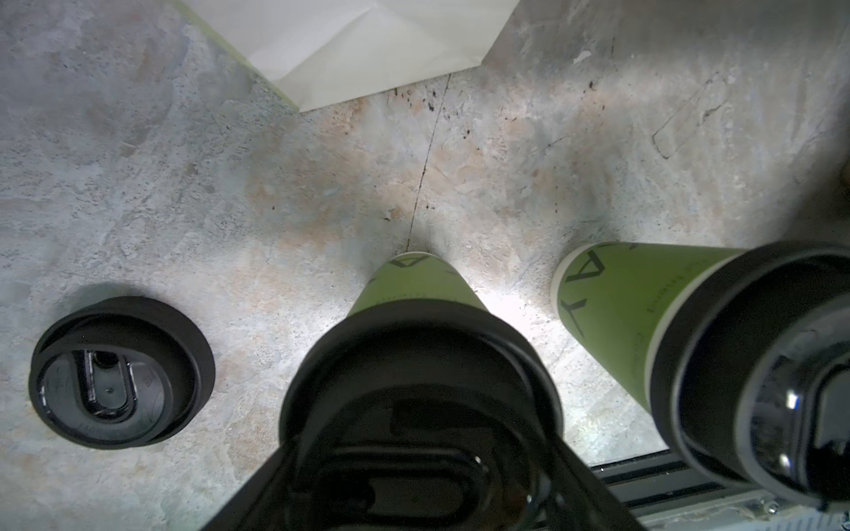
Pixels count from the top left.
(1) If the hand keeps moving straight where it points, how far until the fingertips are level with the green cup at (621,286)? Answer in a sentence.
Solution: Along the tool axis, the green cup at (621,286) sits beyond the tool tip by 61 mm.
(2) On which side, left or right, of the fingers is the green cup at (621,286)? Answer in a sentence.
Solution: To grasp the green cup at (621,286), the jaws have to slide right.
